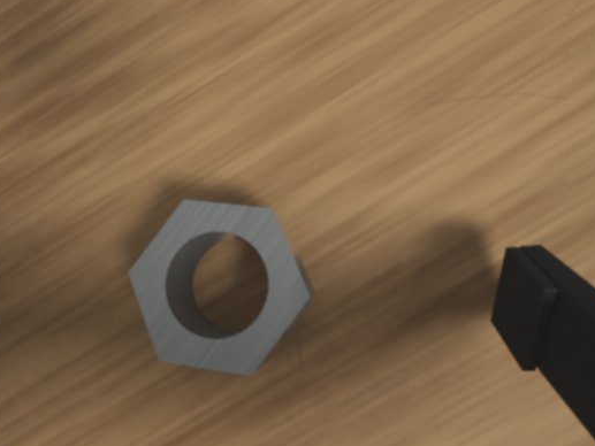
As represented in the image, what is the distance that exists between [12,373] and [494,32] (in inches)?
5.49

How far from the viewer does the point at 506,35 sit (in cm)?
10.9

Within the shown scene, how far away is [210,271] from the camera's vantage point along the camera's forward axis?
0.109 meters

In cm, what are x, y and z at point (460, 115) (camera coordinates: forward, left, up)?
(10.8, -3.7, 2.4)

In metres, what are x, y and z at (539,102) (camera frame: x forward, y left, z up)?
(0.106, -0.054, 0.027)

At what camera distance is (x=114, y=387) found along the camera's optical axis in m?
0.108

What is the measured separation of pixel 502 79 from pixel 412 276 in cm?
4.9

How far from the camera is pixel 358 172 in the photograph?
10.8 cm

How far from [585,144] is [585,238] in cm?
2.1

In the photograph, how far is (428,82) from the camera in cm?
10.9

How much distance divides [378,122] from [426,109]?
0.011 meters

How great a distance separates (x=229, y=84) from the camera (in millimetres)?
115

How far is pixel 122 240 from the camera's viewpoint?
11.2cm

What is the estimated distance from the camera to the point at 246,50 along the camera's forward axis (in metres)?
0.115

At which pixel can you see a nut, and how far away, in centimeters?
(178, 305), 9.7 centimeters
